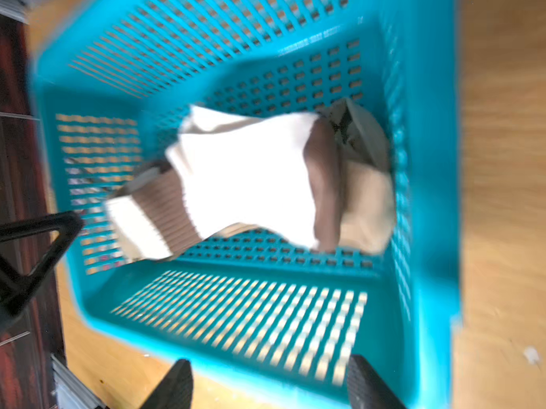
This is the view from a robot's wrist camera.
In the camera view, does sliding the banded socks at [241, 170] away from the tan sock at [368, 208] mean moving it left or right?
=> left
Measuring x from the photo's centre, increasing to the right, is the tan sock at [368, 208]'s horizontal error negative or positive?
=> positive
